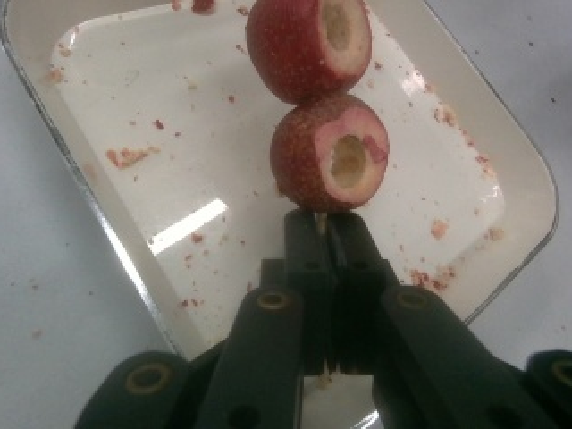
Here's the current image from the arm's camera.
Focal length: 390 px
width of the red fruit slice at pixel (x=331, y=145) in scene ... 23 millimetres
depth order the tray at pixel (x=159, y=109) vs the red fruit slice at pixel (x=331, y=145) - farther ... the tray
